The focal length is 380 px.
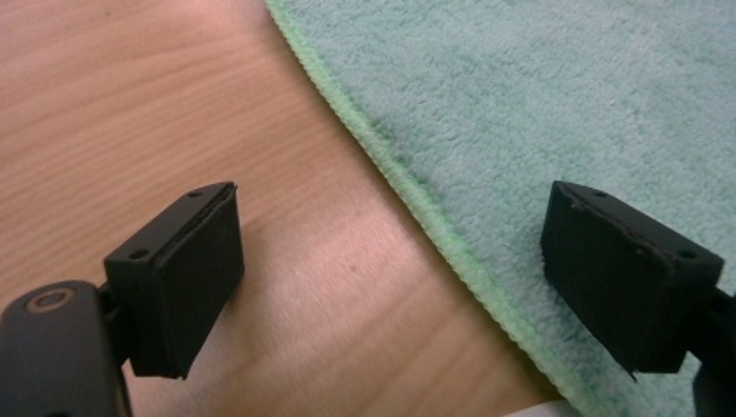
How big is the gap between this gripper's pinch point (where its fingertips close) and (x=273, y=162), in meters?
0.04

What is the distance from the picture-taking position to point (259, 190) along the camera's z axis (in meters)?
0.11

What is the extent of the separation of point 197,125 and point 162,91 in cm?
2.0

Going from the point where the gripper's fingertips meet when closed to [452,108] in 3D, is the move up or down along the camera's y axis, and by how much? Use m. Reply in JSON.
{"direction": "up", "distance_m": 0.031}

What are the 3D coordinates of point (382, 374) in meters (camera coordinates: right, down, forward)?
(0.003, 0.040, 0.090)

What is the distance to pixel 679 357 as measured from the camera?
0.202ft

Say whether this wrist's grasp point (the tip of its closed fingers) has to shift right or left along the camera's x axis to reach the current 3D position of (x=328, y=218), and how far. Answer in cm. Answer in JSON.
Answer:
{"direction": "left", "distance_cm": 2.1}

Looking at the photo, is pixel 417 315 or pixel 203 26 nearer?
pixel 417 315

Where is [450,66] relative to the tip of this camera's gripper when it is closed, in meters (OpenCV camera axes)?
(0.016, -0.047, 0.007)

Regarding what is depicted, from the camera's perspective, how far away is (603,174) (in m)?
0.10

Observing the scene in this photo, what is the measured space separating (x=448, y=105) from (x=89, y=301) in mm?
95

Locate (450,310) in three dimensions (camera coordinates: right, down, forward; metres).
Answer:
(0.021, 0.026, 0.097)

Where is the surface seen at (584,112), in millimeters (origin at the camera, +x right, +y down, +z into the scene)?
(65, -29, 112)

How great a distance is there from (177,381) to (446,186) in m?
0.08

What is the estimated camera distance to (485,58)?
121mm

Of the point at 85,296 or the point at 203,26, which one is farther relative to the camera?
the point at 203,26

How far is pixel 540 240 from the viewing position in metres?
0.09

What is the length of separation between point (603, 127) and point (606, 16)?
0.187 feet

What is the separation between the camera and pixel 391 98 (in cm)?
11.0

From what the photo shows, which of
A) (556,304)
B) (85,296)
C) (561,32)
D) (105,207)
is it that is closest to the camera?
(85,296)

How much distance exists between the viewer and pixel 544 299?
0.09 meters

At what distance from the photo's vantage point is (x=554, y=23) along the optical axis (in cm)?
13.3

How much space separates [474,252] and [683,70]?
0.338 feet

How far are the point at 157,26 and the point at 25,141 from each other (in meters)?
0.06

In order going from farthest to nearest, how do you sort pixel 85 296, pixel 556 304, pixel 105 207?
pixel 105 207, pixel 556 304, pixel 85 296

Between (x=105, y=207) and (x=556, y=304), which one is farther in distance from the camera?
(x=105, y=207)

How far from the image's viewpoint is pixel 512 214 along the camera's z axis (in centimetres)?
9.5
